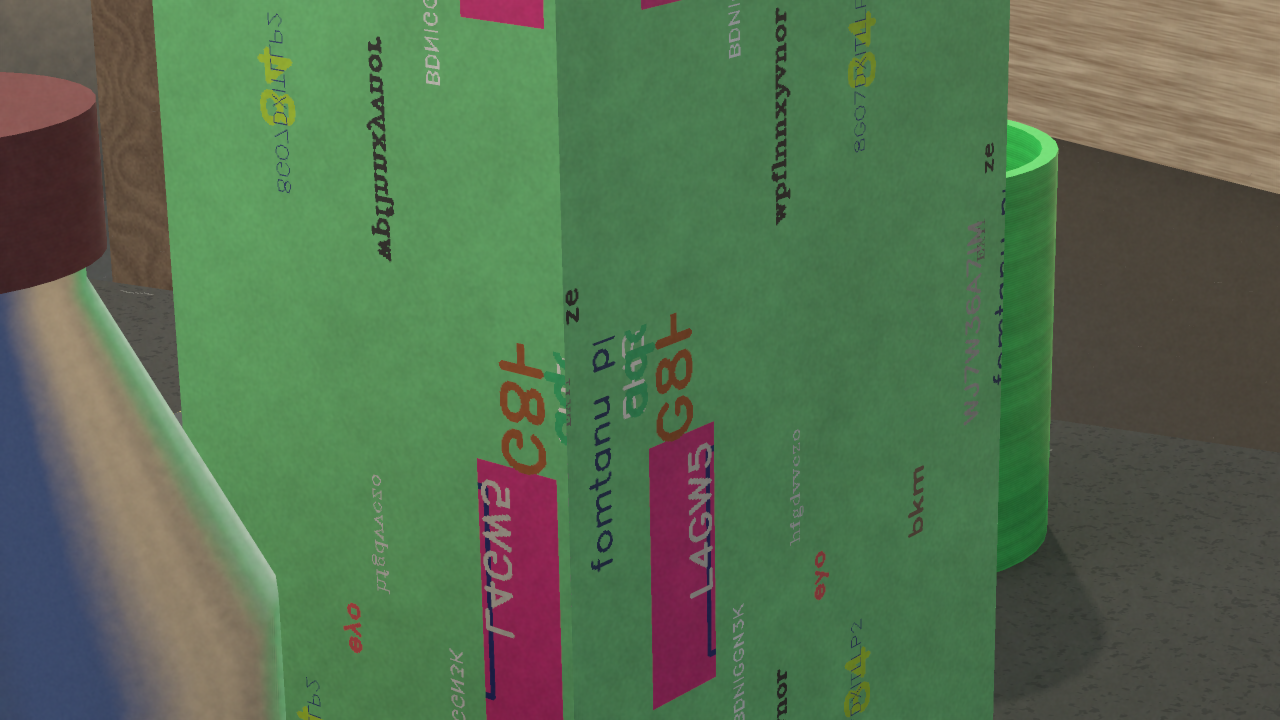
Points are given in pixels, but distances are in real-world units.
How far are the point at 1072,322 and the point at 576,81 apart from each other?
263.2 centimetres

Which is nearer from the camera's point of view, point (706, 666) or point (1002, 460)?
point (706, 666)

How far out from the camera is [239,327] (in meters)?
0.348

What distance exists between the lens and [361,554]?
344 mm

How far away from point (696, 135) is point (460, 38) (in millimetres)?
31

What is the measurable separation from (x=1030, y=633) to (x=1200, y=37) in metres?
3.030

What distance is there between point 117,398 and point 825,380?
0.134 meters

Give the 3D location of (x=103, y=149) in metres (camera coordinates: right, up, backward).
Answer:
(-0.428, 0.168, -2.226)

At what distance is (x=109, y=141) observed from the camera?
2221 millimetres

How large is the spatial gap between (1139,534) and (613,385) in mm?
253

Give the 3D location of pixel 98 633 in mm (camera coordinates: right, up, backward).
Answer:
(-45, -23, -231)

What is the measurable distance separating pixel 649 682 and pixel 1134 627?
0.192m

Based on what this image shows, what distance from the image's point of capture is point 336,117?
327mm

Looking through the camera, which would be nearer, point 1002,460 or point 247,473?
point 247,473

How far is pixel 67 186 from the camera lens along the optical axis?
23.3cm

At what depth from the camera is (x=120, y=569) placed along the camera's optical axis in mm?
234

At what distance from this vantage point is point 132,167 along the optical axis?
87.30 inches

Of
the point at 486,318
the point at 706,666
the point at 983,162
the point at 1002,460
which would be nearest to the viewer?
the point at 486,318

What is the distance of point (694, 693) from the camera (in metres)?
0.345

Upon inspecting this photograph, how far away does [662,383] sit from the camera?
328mm

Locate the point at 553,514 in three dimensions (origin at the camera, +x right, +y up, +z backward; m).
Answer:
(-0.010, -0.018, -0.320)

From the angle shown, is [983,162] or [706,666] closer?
[706,666]

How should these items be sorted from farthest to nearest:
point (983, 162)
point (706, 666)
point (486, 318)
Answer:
point (983, 162)
point (706, 666)
point (486, 318)
